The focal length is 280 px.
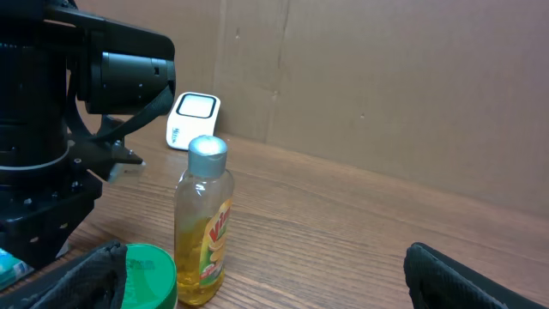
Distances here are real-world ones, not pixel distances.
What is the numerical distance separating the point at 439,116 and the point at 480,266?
279 millimetres

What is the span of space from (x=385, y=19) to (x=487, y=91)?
230 millimetres

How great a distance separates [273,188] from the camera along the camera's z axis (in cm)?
48.6

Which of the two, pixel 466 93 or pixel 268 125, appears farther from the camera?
pixel 268 125

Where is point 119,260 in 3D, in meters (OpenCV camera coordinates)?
(-0.050, 0.035, 0.091)

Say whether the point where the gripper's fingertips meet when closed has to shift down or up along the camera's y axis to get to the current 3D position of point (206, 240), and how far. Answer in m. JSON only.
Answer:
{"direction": "down", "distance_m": 0.039}

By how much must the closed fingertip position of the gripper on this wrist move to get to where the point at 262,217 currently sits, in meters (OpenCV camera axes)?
(-0.014, 0.060, 0.314)

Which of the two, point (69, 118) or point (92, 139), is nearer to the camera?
point (69, 118)

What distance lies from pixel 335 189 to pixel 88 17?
1.461 ft

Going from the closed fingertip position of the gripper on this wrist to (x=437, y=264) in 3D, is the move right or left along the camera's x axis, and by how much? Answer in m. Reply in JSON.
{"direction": "right", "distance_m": 0.046}

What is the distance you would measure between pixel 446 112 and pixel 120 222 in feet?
1.928

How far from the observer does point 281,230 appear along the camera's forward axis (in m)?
0.391

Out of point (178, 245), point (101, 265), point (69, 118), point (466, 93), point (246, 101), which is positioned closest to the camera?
point (101, 265)

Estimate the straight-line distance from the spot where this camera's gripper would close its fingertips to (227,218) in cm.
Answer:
15.9

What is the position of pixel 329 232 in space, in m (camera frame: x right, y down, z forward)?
(0.084, 0.115, 0.405)

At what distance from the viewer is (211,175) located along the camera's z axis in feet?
0.726

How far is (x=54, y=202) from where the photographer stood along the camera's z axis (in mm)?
205

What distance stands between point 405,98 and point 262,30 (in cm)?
31.9

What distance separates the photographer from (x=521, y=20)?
0.458 metres

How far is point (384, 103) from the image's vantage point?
0.560 m

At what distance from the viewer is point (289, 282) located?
0.313m

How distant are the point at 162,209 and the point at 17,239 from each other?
0.192 m

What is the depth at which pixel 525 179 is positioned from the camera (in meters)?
0.545

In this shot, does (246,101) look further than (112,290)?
Yes

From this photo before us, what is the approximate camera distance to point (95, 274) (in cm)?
7.9

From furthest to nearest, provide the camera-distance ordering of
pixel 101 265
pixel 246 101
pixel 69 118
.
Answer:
pixel 246 101
pixel 69 118
pixel 101 265

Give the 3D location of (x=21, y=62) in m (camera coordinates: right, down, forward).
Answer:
(-0.147, -0.053, 0.162)
